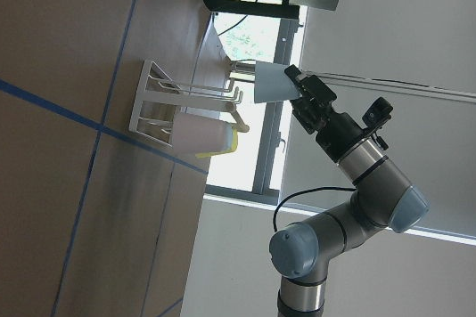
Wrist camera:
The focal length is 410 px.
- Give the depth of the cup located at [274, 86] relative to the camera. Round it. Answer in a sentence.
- From the viewpoint of this photo, the cup located at [274, 86] is 0.75 m away.
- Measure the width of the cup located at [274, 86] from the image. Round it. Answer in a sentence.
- The cup located at [274, 86] has a width of 0.07 m.
